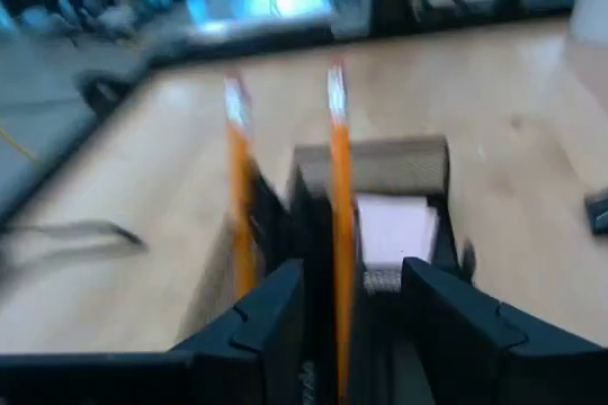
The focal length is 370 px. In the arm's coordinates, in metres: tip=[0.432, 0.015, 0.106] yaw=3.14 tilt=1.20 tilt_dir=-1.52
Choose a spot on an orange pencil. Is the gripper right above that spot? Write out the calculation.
Orange pencil: pixel (347, 299)
Going straight down, the gripper lands at: (357, 324)
Offset right in the image ≈ -0.003 m
Offset up in the image ≈ 0.007 m
Image right, in the arm's axes = (cos(yaw), sin(yaw)) = (cos(3.14), sin(3.14)) = (-1.000, 0.002)
Image up, in the arm's axes = (-sin(yaw), cos(yaw)) = (-0.002, -1.000)
Move = offset right · image right + offset up · image up = -0.003 · (-1.000, 0.002) + 0.007 · (-0.002, -1.000) = (0.003, -0.007) m
Goal = tip + move = (0.432, 0.015) + (0.003, -0.007) = (0.435, 0.008) m
Length of the move = √(0.003² + (-0.007)²) = 0.008 m
Lined up (within 0.02 m)? 0.008 < 0.02, so yes
